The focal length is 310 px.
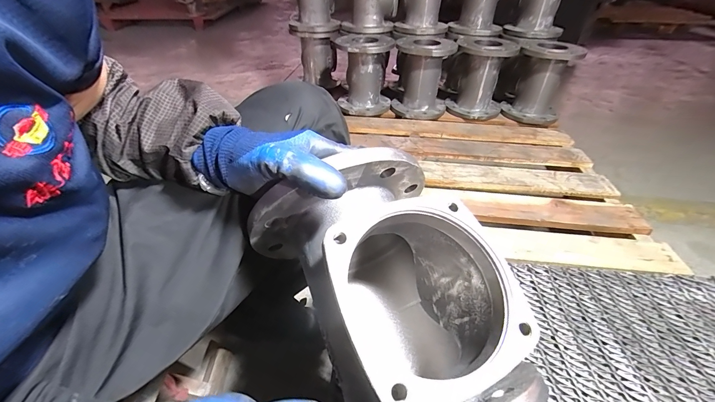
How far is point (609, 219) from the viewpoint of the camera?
2.448ft

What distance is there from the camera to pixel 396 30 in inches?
48.29

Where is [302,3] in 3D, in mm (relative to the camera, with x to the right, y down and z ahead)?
(-211, -753, 1182)

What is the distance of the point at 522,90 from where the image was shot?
1.207m

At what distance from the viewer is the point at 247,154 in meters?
0.279

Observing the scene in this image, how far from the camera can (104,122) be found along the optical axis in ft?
0.982

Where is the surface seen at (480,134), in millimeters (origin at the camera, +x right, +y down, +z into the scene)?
(441, -238, 1110)

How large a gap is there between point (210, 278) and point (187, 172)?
0.117 metres

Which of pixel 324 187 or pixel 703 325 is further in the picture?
pixel 703 325

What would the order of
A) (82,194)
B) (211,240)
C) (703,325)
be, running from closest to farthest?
1. (82,194)
2. (211,240)
3. (703,325)

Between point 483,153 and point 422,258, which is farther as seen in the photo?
point 483,153

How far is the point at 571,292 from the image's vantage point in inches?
20.26

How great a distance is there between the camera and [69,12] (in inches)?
7.53

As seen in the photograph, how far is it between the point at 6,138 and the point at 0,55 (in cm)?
4.4

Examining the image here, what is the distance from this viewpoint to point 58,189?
0.633 feet

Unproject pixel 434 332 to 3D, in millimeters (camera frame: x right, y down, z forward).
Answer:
(85, 146, 343)

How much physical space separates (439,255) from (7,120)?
13.30 inches

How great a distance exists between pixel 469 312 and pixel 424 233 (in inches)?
3.48

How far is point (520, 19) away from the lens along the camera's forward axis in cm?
123.3

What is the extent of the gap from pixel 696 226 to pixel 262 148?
1.263 metres

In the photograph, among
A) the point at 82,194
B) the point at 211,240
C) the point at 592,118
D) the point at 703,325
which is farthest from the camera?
the point at 592,118

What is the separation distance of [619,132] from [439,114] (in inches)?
31.03

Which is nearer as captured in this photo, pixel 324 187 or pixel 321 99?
pixel 324 187
